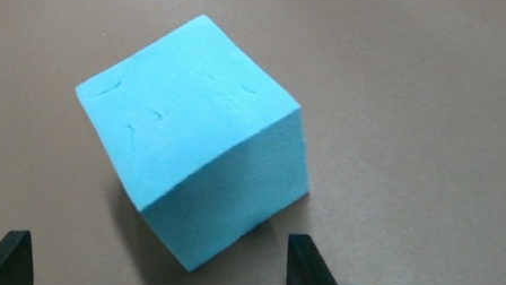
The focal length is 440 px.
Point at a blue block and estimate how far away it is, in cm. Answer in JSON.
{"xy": [195, 134], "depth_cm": 14.2}
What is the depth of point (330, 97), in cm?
21.1
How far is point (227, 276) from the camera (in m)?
0.170
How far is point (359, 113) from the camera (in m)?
0.202
